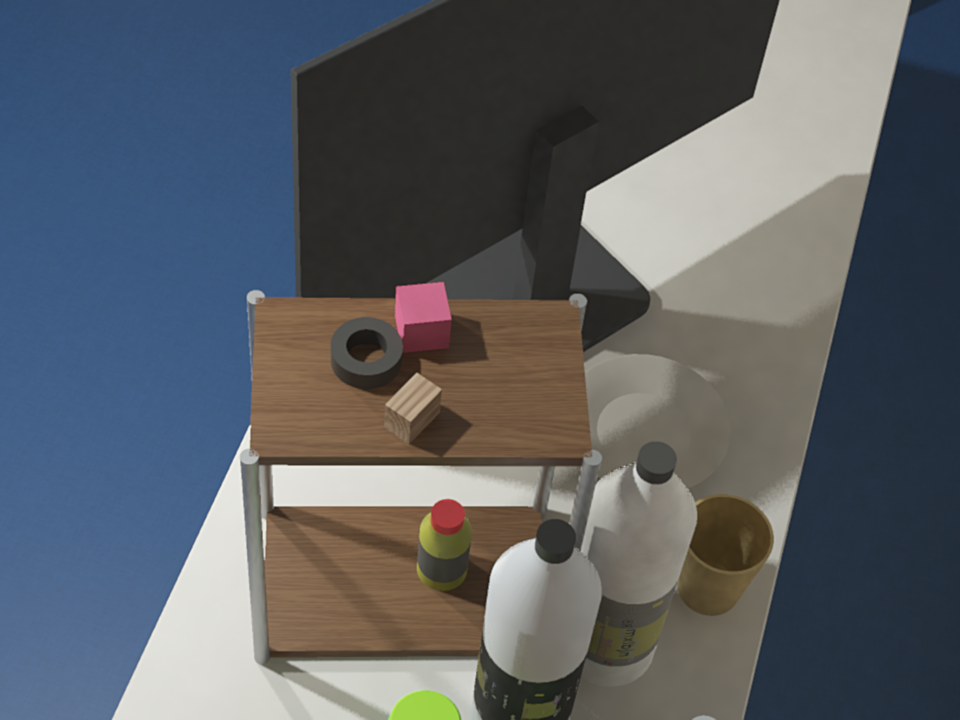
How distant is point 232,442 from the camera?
2.55 meters

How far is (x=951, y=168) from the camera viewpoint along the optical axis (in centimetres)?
297.2

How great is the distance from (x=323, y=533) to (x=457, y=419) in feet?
1.13

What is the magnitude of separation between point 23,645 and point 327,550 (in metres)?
0.85

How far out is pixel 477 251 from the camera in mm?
1706

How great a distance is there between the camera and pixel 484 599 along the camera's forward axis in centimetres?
163.2

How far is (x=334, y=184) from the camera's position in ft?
4.83

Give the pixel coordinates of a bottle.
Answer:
[444,546]

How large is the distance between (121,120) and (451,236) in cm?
139.8

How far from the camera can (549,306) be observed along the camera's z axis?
143.4 cm

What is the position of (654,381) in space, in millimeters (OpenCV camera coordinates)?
(176, 22, 1795)

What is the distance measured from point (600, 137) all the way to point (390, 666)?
0.54m

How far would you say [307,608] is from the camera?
1.61 m

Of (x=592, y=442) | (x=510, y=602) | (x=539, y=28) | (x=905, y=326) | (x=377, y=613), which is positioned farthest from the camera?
(x=905, y=326)

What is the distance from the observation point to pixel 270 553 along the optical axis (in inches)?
64.76

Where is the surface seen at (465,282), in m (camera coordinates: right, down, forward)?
(-0.015, -0.081, 1.854)

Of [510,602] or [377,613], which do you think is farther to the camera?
[377,613]

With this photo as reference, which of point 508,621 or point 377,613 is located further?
point 377,613
